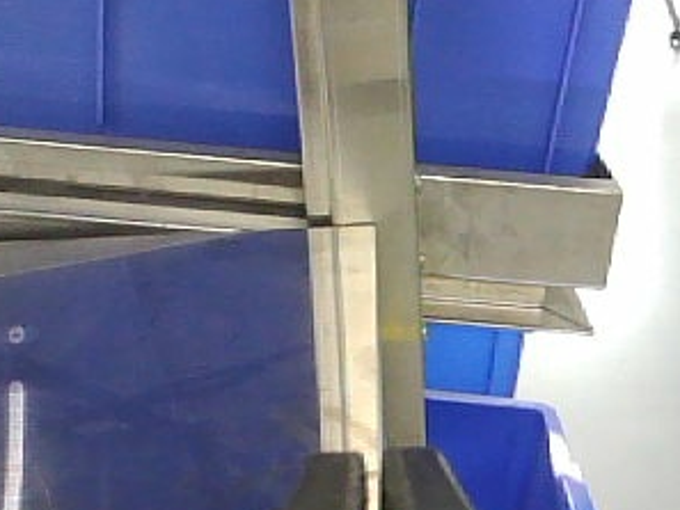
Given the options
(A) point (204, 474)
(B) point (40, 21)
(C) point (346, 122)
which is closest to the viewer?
(A) point (204, 474)

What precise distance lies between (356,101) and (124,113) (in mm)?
180

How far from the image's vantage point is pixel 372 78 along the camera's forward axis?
1.990 feet

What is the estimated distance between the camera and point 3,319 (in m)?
0.550

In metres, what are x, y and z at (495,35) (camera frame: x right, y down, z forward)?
(0.096, -0.136, 0.693)

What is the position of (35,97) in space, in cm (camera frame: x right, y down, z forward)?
(-19.2, -10.0, 71.9)

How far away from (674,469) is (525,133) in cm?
121.4

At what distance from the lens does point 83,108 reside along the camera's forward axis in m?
0.720

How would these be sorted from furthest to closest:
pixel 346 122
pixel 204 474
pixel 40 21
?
pixel 40 21 → pixel 346 122 → pixel 204 474

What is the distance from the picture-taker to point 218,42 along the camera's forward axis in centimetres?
69.7

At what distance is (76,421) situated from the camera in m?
0.463

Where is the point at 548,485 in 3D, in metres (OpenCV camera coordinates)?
(0.226, 0.251, 1.222)

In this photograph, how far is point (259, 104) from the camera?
0.713 m

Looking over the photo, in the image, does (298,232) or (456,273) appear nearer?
(298,232)

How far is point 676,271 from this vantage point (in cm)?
242.8

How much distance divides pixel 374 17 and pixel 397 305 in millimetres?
171

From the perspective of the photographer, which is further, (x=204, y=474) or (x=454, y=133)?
(x=454, y=133)

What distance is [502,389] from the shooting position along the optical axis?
1.338 meters

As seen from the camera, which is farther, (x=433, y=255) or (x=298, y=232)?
(x=433, y=255)

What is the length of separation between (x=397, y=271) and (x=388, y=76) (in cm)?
11.6

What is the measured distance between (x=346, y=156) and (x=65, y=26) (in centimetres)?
20.5

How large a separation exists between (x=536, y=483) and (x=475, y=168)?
65.1 centimetres

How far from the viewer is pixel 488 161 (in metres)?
0.727
